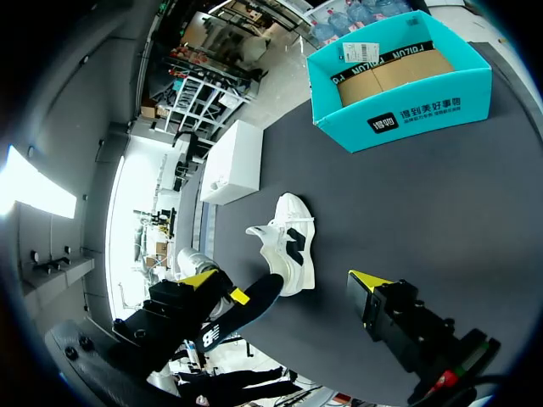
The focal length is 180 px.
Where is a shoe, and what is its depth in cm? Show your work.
Pixel: (287, 236)
Edges: (274, 216), (313, 287)
Size in the image = sqrt((313 - 274)^2 + (287 - 216)^2) = 81 px
Physical size ≈ 22.0 cm
Depth = focal length * physical size / size in the image = 180 * 22.0 / 81 = 48.9 cm
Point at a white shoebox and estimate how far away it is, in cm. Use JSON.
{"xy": [232, 165], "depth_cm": 64.2}
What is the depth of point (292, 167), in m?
0.593
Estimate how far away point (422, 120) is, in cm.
24.6
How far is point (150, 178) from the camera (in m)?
3.637
